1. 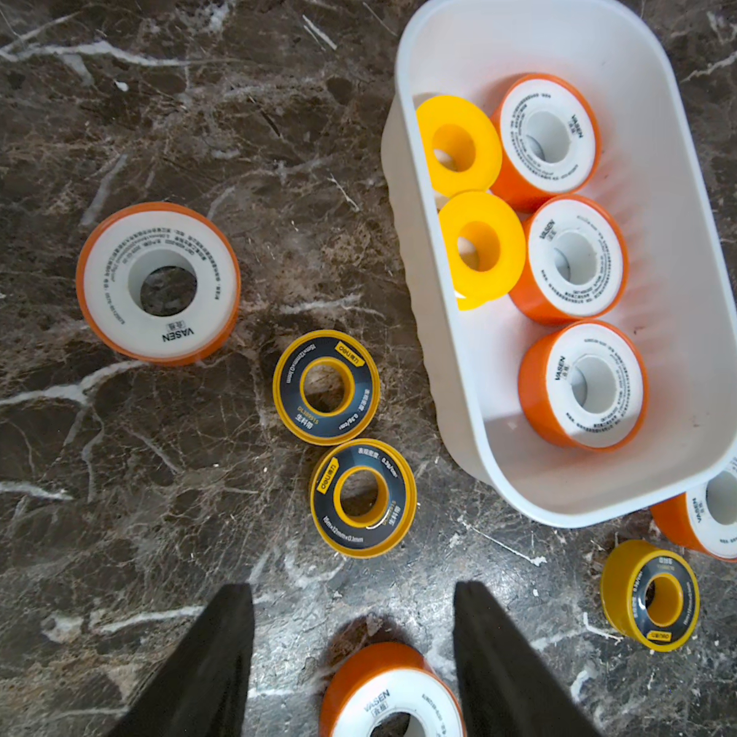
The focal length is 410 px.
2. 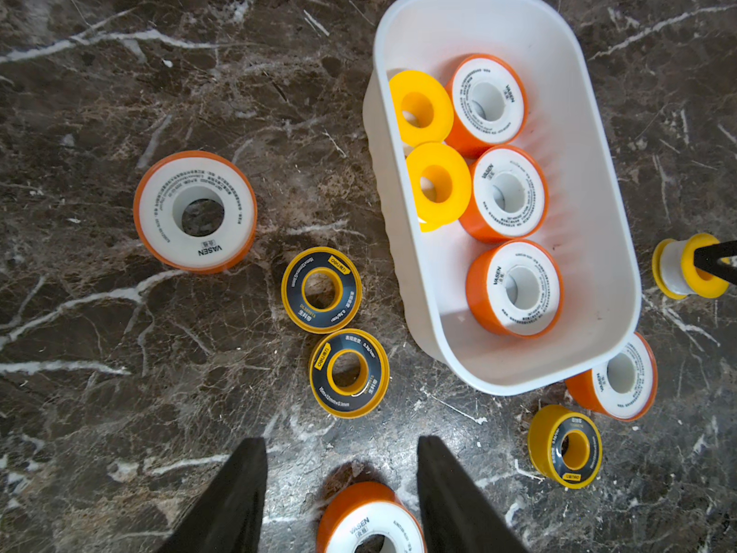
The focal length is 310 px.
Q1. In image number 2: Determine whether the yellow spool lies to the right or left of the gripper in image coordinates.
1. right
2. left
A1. 1. right

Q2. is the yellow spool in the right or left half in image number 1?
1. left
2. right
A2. 2. right

